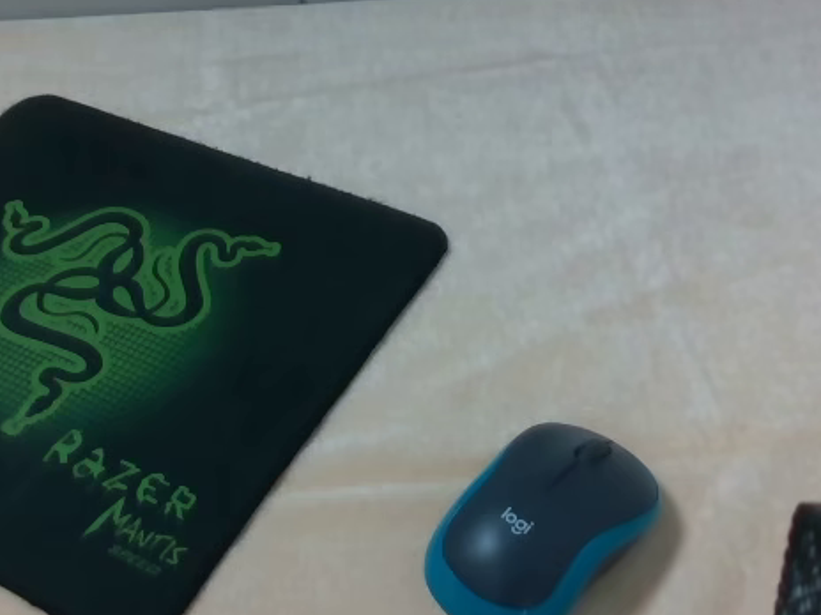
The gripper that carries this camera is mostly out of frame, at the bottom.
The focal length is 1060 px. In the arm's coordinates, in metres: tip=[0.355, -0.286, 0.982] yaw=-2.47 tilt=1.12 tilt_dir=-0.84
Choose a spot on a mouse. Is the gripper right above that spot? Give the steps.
Mouse: at (563, 502)
Where the gripper would land: below the image
Gap right in the image ≈ 0.053 m
Gap up in the image ≈ 0.143 m
Image right, in the arm's axes = (cos(yaw), sin(yaw)) = (cos(-2.47), sin(-2.47)) = (-0.783, -0.622)
Image up, in the arm's axes = (-sin(yaw), cos(yaw)) = (0.622, -0.783)
Move = gap right × image right + gap up × image up = 0.053 × (-0.783, -0.622) + 0.143 × (0.622, -0.783) = (0.047, -0.145) m
Target = tip + move = (0.355, -0.286) + (0.047, -0.145) = (0.402, -0.431) m
Distance to move = √(0.047² + (-0.145)²) = 0.152 m
Lined up (within 0.02 m)? 0.152 ≥ 0.02, so no
